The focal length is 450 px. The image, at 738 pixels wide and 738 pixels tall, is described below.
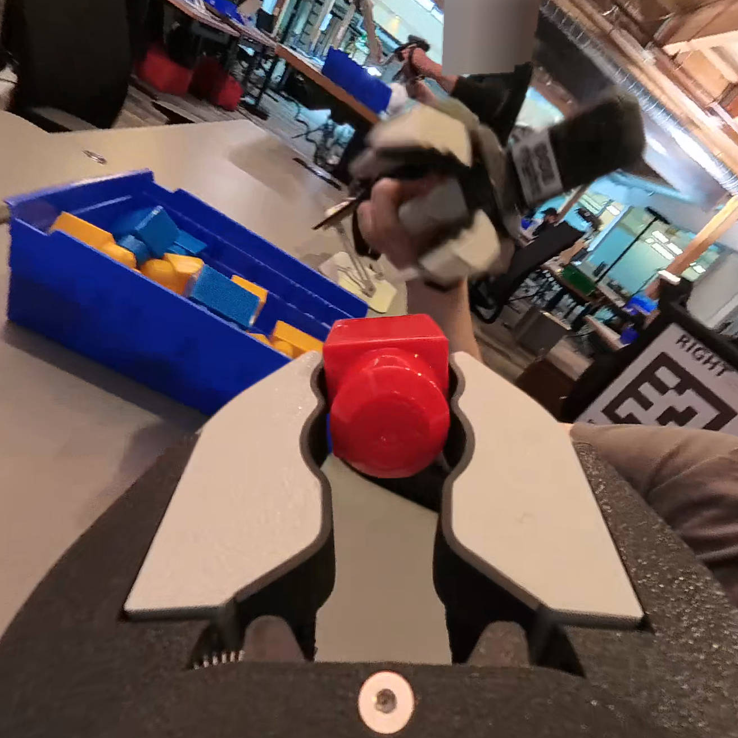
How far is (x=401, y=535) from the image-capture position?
433 mm

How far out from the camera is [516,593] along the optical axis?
63 mm

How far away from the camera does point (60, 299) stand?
36.1cm

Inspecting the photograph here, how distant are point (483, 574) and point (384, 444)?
0.039 metres

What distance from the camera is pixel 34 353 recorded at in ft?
1.207

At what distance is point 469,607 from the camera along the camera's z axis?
70 mm

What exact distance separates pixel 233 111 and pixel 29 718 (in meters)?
5.921

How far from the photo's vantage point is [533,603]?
0.061 m

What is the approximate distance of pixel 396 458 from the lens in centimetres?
10.1

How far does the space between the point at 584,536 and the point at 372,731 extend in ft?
0.144

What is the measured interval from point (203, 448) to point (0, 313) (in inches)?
15.49

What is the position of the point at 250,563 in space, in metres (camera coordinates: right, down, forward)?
(-0.018, 0.029, 0.068)

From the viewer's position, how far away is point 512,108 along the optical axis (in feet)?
5.935

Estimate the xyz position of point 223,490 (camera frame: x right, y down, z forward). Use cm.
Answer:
(-2.5, 2.2, 8.1)

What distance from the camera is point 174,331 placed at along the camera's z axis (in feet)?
1.201

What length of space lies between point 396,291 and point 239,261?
2.094 feet

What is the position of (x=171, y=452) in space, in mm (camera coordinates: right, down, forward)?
(-39, 17, 91)
